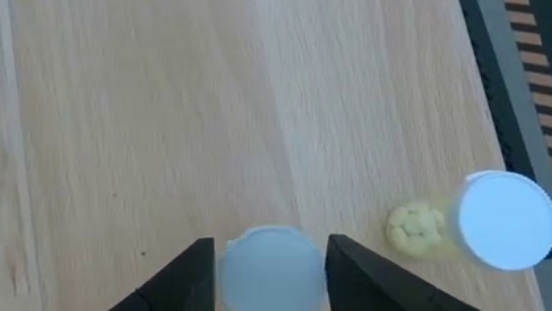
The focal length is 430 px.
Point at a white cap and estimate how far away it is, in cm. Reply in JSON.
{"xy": [505, 211], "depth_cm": 11.3}
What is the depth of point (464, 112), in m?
0.180
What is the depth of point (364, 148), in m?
0.177
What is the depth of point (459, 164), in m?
0.176
